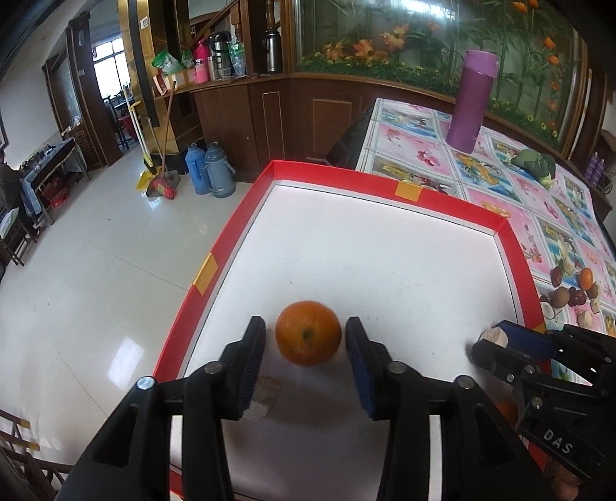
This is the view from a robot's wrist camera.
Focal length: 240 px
Tell me the distance from the viewpoint to point (349, 120). Reply in plain English.
I'd say 45.7 inches.

Give an estimate of the distance between the orange at (308, 337) and the red-edged tray at (227, 246). Reply in plain English.
Estimated: 3.7 inches.

Can you tell me which is farther away, the red-edged tray at (227, 246) or the orange at (308, 337)? Reply in plain English.
The red-edged tray, I'd say.

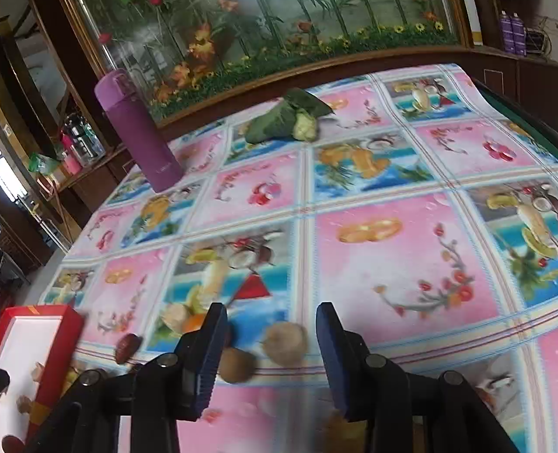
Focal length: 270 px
Tell me the distance from the viewpoint to the leafy green vegetable at (290, 119). Reply in plain English.
I'd say 14.2 inches.

Give an estimate of the distance between the red-rimmed white tray at (68, 317) and the flowered tablecloth at (404, 252). Reply in plain English.
Estimated: 13.4 inches.

Can you tell me which is farther away, the tan round fruit at (285, 341) or point (227, 69)? Reply in plain English.
Point (227, 69), I'd say.

